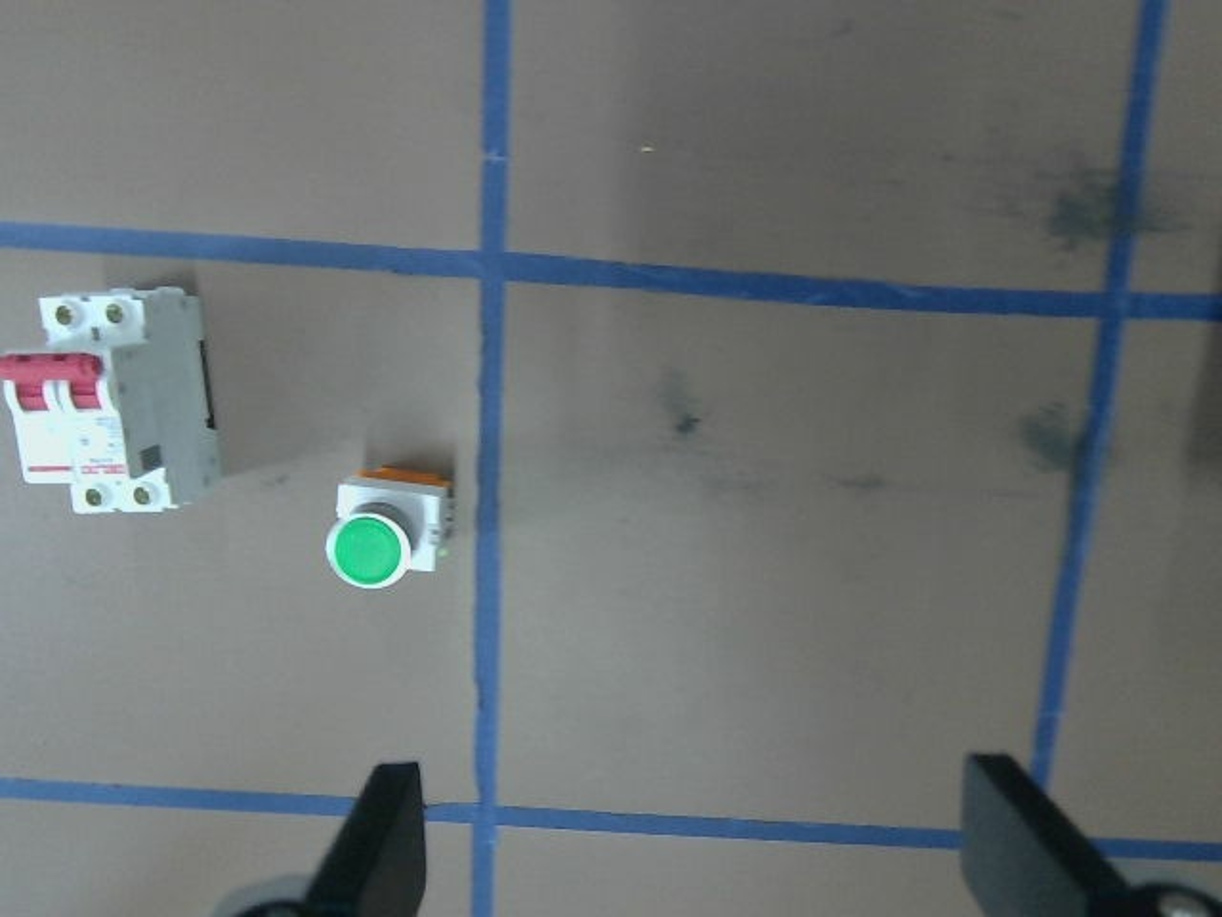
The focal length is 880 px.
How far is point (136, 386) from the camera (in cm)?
29.8
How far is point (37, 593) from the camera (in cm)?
37.1
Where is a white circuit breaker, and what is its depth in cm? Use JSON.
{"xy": [111, 405], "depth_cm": 28.5}
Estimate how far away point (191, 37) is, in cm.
32.5
